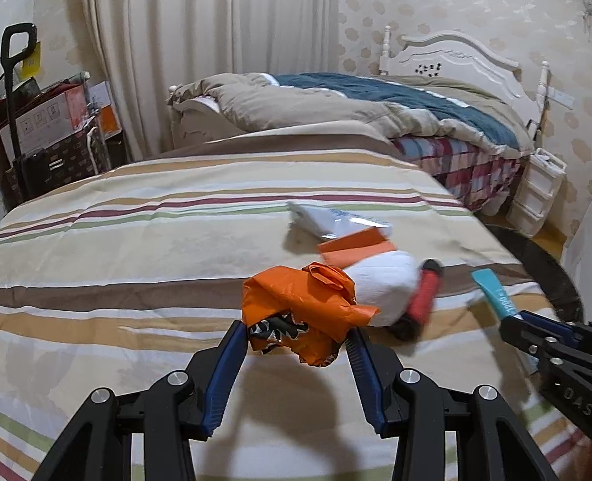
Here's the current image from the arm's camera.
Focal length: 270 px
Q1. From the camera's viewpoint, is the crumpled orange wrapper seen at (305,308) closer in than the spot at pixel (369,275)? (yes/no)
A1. yes

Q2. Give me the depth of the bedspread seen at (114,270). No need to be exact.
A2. 201mm

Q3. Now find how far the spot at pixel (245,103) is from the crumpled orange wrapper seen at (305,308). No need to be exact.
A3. 679mm

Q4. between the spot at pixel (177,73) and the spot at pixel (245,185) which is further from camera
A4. the spot at pixel (177,73)

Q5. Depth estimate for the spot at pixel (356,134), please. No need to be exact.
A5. 403mm

